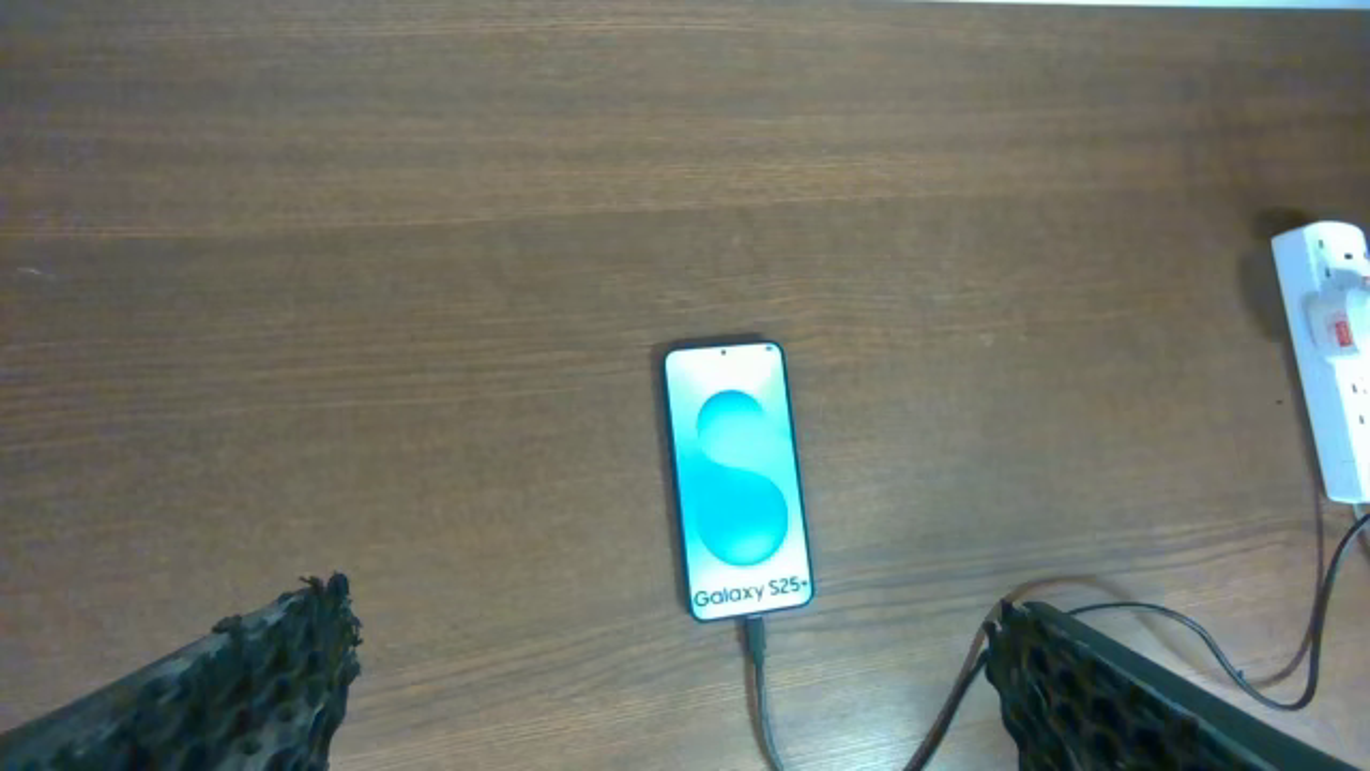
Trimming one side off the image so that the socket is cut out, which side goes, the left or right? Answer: Right.
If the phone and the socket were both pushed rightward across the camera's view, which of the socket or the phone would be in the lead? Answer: The socket.
